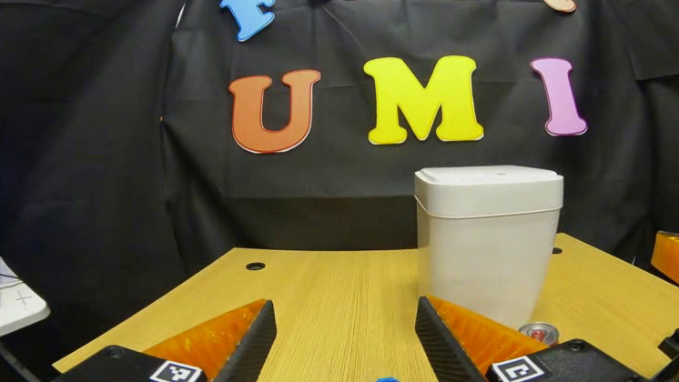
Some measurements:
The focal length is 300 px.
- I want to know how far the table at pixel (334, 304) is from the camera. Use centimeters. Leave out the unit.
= 50.3
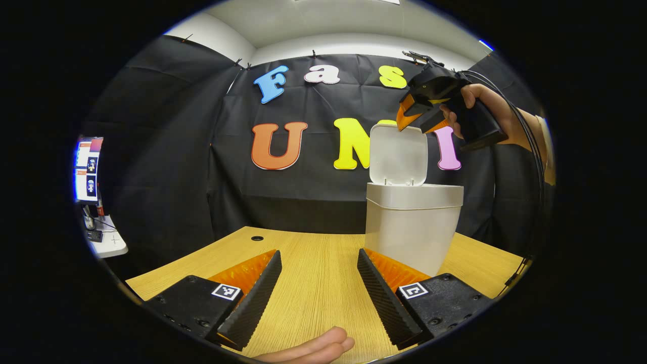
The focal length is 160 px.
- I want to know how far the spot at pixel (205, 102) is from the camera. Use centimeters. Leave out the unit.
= 59.1
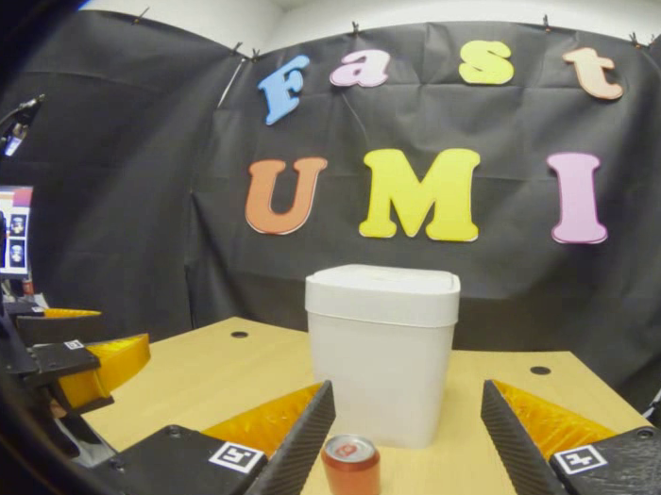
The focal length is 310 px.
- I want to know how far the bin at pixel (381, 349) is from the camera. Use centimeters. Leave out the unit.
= 35.0
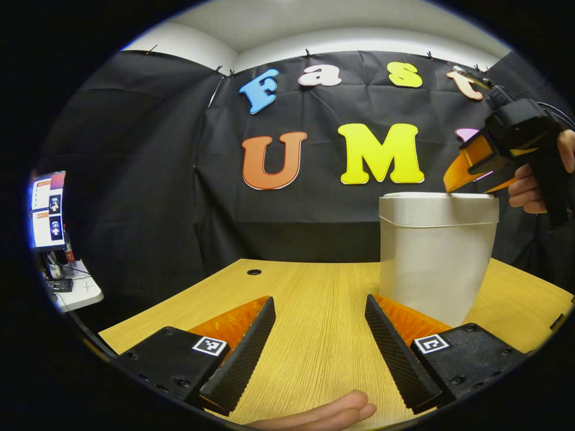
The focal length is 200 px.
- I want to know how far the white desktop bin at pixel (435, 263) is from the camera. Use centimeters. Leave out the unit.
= 19.3
